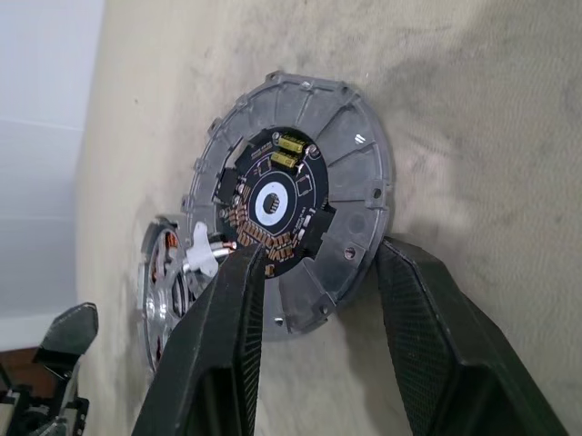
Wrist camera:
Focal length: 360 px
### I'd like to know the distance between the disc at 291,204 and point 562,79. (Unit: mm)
77 mm

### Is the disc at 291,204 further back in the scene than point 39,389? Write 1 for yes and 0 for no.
0

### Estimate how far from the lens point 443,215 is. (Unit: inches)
3.7 in

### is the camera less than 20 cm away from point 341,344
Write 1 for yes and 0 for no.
1

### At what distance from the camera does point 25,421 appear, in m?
0.230 m

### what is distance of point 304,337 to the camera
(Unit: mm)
131 mm

